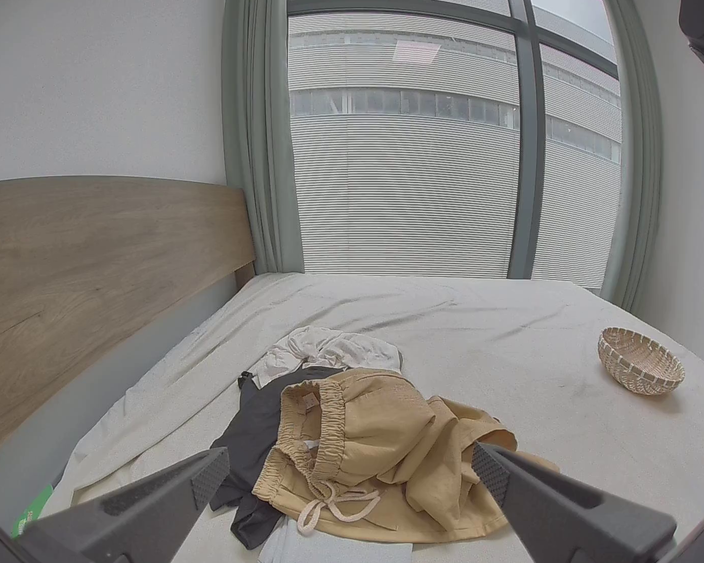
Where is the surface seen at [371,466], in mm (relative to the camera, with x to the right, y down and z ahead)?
(24, 211, 255)

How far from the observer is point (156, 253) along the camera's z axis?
0.634 meters

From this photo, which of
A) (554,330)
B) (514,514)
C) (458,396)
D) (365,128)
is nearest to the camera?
(514,514)

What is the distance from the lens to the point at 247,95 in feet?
3.729

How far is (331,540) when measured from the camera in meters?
0.203

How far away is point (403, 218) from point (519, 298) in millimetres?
741

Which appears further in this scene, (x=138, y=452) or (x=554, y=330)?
(x=554, y=330)

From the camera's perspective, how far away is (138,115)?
1.965 feet

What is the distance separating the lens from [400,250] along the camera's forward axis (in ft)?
4.939

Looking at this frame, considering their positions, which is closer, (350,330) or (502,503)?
(502,503)

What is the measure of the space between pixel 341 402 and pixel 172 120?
1.097m

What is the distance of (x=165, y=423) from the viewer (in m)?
0.373

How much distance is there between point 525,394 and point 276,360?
0.552m

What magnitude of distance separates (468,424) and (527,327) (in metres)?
0.614

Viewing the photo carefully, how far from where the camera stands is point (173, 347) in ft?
2.105

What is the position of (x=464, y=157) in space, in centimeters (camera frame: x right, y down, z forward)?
(63.3, -71.5, 138.1)

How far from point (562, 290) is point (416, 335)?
1.084 m

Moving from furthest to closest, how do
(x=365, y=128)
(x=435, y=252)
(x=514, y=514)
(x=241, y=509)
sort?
(x=435, y=252), (x=365, y=128), (x=241, y=509), (x=514, y=514)

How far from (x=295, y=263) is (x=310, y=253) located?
0.120 metres

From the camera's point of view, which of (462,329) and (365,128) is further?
(365,128)

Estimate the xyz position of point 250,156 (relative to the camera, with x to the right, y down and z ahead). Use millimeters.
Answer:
(-502, -646, 1231)

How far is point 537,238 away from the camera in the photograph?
1384 mm

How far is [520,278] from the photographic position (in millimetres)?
1458
